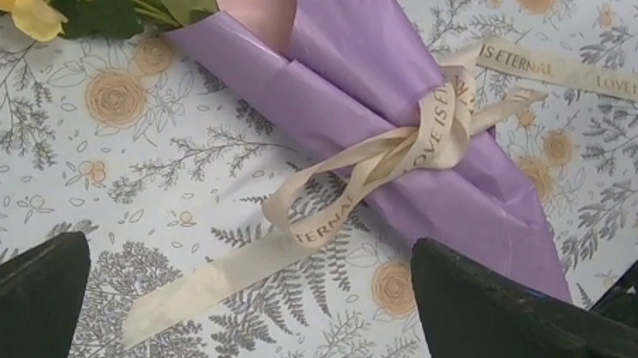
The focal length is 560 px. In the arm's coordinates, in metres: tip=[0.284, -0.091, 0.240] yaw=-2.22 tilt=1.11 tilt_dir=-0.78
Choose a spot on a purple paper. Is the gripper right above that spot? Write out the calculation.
Purple paper: pixel (356, 69)
Where the gripper would land: (165, 278)
Error right in the picture ≈ 0.105 m
Error up in the picture ≈ 0.125 m
Picture right, in the arm's axes = (cos(yaw), sin(yaw)) = (cos(-2.22), sin(-2.22)) = (-0.605, -0.797)
Picture up, in the arm's axes = (-sin(yaw), cos(yaw)) = (0.797, -0.605)
Move = error right * picture right + error up * picture up = 0.105 * (-0.605, -0.797) + 0.125 * (0.797, -0.605) = (0.036, -0.159) m
Goal = tip + move = (0.284, -0.091) + (0.036, -0.159) = (0.320, -0.250) m
Distance to move = sqrt(0.036^2 + (-0.159)^2) = 0.163 m
Lined up (within 0.02 m)? 0.163 >= 0.02, so no
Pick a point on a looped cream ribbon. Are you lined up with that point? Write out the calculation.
Looped cream ribbon: pixel (435, 144)
Where the gripper would land: (165, 278)
Error right in the picture ≈ 0.151 m
Error up in the picture ≈ 0.078 m
Picture right, in the arm's axes = (cos(yaw), sin(yaw)) = (cos(-2.22), sin(-2.22)) = (-0.605, -0.797)
Picture up, in the arm's axes = (-sin(yaw), cos(yaw)) = (0.797, -0.605)
Move = error right * picture right + error up * picture up = 0.151 * (-0.605, -0.797) + 0.078 * (0.797, -0.605) = (-0.029, -0.168) m
Goal = tip + move = (0.284, -0.091) + (-0.029, -0.168) = (0.255, -0.259) m
Distance to move = sqrt((-0.029)^2 + (-0.168)^2) = 0.170 m
Lined up (within 0.02 m)? 0.170 >= 0.02, so no
